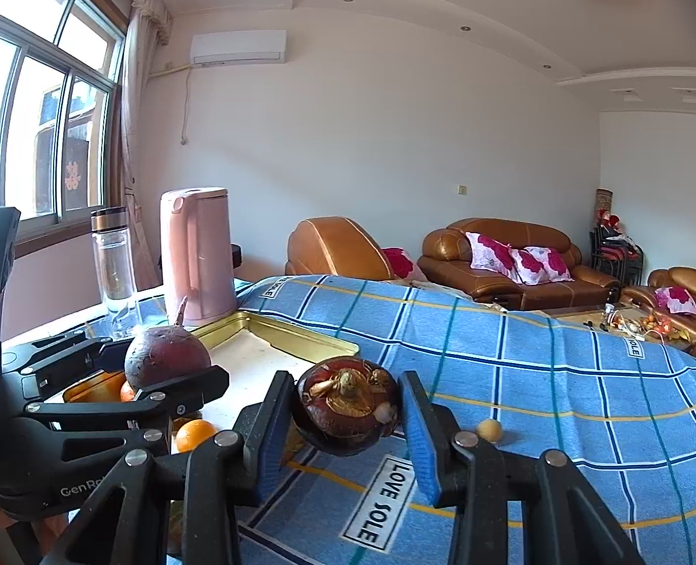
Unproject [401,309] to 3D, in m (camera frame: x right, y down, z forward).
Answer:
(0.082, 0.041, 0.471)

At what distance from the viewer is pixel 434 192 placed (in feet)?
8.95

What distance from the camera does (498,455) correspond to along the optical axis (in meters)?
0.07

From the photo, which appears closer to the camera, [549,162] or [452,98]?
[452,98]

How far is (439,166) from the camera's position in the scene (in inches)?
105.44

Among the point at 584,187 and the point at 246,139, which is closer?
the point at 246,139

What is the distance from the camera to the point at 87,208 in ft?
4.71

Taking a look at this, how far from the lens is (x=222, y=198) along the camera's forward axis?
482 millimetres

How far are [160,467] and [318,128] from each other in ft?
8.81

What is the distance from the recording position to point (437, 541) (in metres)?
0.15

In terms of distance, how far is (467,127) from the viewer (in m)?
2.63

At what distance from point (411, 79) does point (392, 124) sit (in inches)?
21.19

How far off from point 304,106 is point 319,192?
0.77 m

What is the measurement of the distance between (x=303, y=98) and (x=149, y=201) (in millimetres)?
1573

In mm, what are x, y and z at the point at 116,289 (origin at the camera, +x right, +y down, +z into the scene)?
(-351, 5, 378)

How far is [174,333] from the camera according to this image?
150 millimetres

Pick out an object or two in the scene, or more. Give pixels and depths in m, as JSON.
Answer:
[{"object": "blue checked cloth", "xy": [567, 385], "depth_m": 0.309}, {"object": "tray", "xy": [288, 334], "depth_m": 0.401}, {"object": "dark brown mangosteen", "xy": [348, 414], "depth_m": 0.099}]

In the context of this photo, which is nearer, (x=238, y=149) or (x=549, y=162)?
(x=238, y=149)
